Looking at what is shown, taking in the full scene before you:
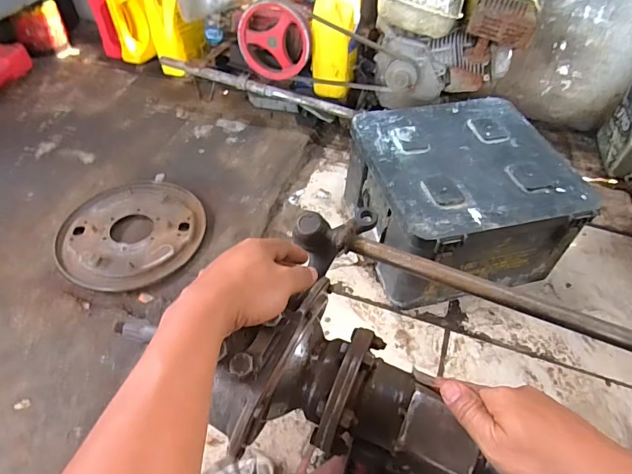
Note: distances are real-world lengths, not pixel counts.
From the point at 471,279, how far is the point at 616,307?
59.0 cm

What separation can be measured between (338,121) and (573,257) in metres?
0.67

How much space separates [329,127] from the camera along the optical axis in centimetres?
118.3

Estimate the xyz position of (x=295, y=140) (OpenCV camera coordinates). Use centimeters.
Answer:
(-5.5, -25.3, 112.2)

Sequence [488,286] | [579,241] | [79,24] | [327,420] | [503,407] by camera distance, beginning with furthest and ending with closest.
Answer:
[79,24], [579,241], [488,286], [327,420], [503,407]

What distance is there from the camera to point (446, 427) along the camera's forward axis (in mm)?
362

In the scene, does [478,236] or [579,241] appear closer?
[478,236]

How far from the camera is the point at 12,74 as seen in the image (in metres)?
1.16

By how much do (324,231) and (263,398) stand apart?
0.22 metres

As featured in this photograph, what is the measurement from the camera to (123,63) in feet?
4.28

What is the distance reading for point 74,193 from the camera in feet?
3.22

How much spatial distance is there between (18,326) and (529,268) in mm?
972

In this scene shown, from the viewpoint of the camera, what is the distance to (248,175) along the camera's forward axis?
1.04 m

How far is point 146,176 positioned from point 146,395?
0.87 m

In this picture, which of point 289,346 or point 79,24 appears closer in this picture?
point 289,346

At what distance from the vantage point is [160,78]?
1295 millimetres

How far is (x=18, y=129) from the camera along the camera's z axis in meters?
1.11

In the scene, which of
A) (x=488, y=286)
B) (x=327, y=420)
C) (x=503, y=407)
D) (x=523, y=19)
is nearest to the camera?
(x=503, y=407)

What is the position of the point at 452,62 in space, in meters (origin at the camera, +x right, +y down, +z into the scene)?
(0.318, -0.406, 0.993)

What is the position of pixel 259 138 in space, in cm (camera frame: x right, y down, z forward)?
(-15.0, -26.2, 113.5)

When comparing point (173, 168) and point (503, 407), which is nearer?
point (503, 407)

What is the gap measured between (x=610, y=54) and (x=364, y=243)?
982 mm

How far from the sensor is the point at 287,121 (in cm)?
118.1
